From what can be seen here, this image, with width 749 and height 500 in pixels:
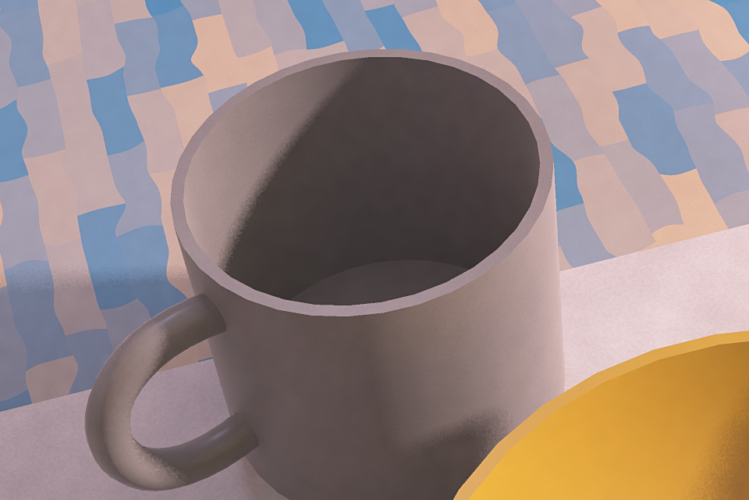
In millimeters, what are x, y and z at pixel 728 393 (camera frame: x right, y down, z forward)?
(78, 31, 354)

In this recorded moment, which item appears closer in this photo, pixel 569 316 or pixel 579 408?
pixel 579 408

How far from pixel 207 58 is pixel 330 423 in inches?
7.61

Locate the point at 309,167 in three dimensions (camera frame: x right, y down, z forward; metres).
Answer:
(-0.017, -0.021, 0.412)

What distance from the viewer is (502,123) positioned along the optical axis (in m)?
0.384

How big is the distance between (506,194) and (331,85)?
0.169 feet

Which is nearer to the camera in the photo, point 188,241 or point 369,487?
point 188,241

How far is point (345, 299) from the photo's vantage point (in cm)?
43.4

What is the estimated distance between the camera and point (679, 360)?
34.8 centimetres

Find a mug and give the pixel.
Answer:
(353, 228)

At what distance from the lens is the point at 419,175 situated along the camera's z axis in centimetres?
41.7

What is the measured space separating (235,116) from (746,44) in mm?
185

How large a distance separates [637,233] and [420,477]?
11.0 cm

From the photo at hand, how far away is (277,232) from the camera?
1.373 feet

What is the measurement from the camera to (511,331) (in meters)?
0.356

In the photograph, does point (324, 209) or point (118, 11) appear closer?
point (324, 209)

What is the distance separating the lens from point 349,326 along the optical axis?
33.5cm

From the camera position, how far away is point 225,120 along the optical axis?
38.3 centimetres
